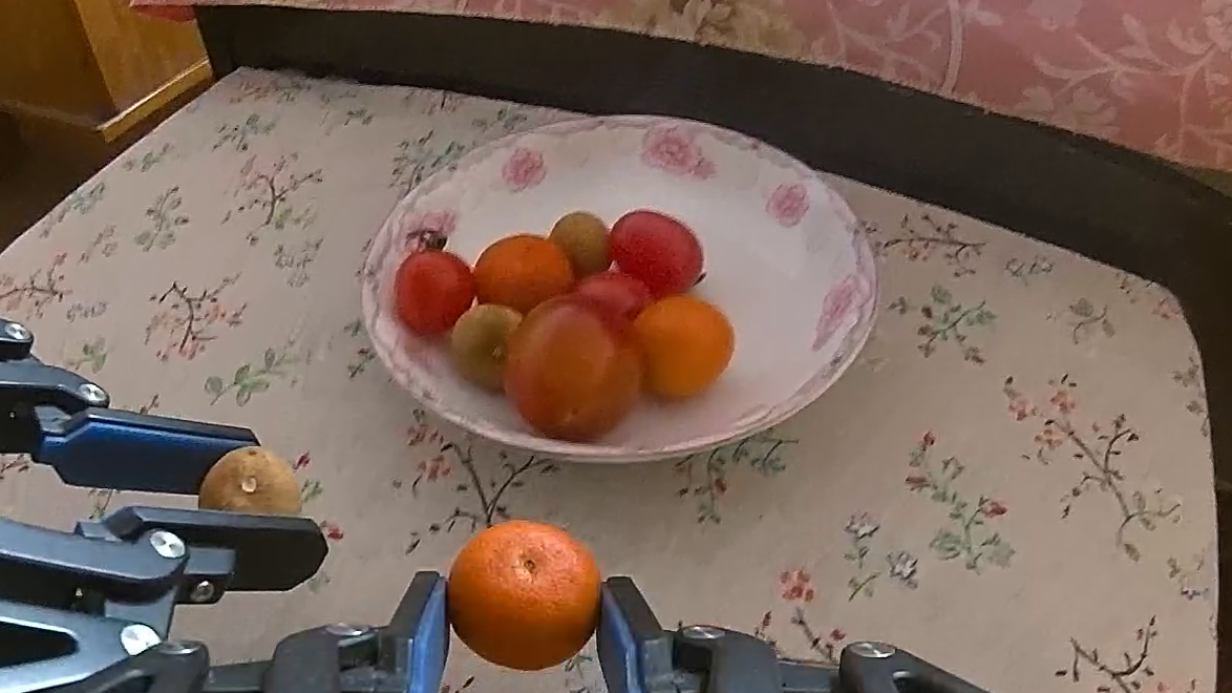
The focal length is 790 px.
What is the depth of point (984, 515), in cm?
21.6
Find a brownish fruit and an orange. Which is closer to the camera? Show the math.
Brownish fruit: at (479, 339), depth ≈ 25.0 cm
Orange: at (519, 585), depth ≈ 13.4 cm
Depths: 13.4 < 25.0
Closer to the camera: orange
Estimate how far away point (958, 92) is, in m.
0.273
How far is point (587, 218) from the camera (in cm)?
28.5
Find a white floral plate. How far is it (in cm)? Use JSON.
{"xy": [787, 258], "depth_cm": 28.2}
